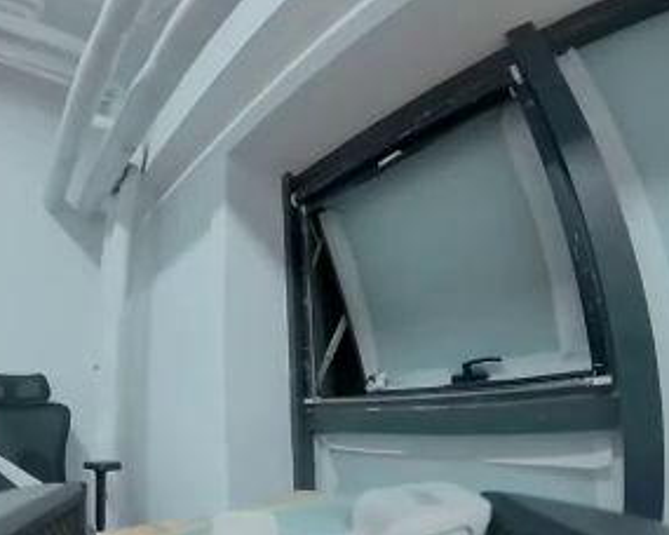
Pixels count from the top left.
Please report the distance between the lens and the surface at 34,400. 44.8 in
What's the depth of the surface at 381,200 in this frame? 50.5 in
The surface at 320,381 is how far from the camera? 45.5 in
